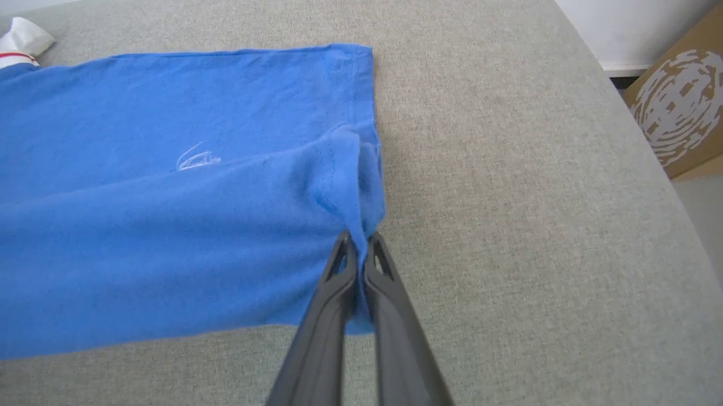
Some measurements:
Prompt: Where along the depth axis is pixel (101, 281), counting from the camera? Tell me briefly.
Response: Approximately 15 cm.

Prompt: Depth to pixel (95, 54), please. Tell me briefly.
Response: Roughly 25 cm from the viewpoint.

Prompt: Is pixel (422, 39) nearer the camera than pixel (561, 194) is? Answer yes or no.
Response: No

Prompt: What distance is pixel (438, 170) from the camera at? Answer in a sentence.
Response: It's 19 cm away.

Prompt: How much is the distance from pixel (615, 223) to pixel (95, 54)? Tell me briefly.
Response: Looks like 46 cm.

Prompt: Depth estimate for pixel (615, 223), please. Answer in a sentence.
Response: Pixel (615, 223) sits about 19 cm away.

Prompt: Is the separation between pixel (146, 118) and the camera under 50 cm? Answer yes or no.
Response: Yes

